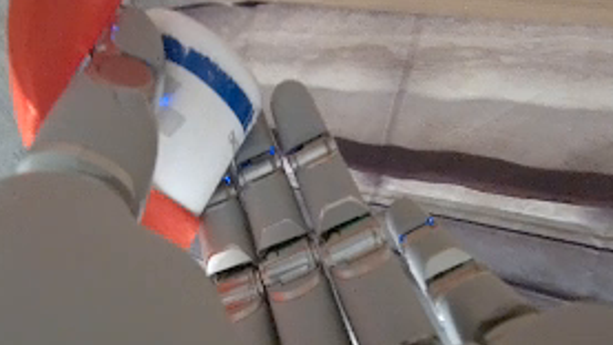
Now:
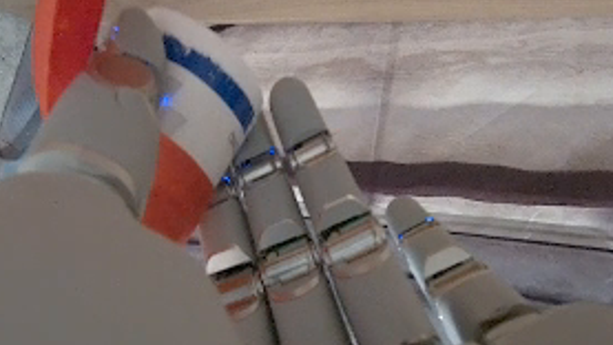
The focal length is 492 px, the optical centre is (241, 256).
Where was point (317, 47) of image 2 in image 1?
[343, 31]
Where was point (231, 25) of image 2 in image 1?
[263, 2]
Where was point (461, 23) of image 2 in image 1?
[481, 21]
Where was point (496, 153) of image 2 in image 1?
[500, 148]
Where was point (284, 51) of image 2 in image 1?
[311, 33]
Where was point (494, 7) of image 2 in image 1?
[512, 8]
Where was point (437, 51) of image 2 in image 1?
[455, 46]
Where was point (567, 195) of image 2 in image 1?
[561, 193]
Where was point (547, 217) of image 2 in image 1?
[540, 212]
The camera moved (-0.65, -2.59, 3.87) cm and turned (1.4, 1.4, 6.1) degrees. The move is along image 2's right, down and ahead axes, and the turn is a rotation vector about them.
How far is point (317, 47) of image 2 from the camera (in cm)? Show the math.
In image 1: (343, 31)
Lens distortion: small, but non-square pixels can throw off triangulation
Depth ≈ 60.9 cm
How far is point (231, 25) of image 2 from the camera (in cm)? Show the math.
In image 1: (263, 2)
Lens distortion: small, but non-square pixels can throw off triangulation
Depth ≈ 68.0 cm
